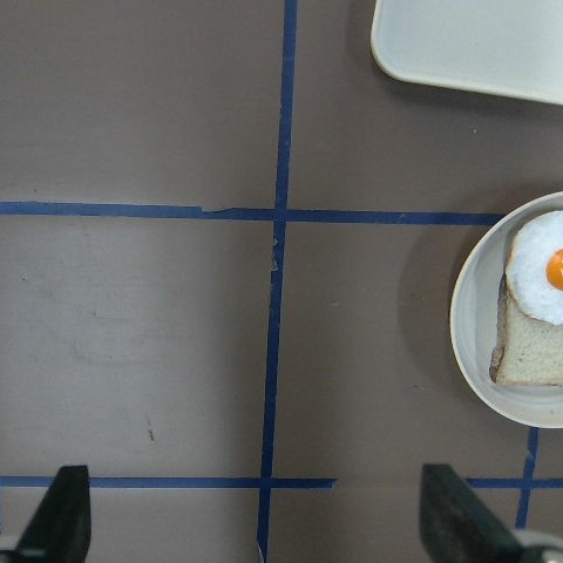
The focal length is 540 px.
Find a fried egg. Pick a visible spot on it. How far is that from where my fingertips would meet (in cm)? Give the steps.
Where the fingertips would meet: pixel (250, 478), depth ~ 16.0 cm
Fried egg: pixel (542, 270), depth ~ 43.3 cm
Ahead = object depth - fingertip depth = 43.3 - 16.0 = 27.3 cm
Right of the fingertips ~ 25.4 cm
Down from the fingertips ~ -6.8 cm
Straight-line distance = sqrt(ahead**2 + right**2 + down**2) = sqrt(27.3**2 + 25.4**2 + (-6.8)**2) = 37.9 cm
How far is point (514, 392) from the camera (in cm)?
47.1
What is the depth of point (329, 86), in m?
0.429
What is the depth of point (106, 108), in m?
0.426
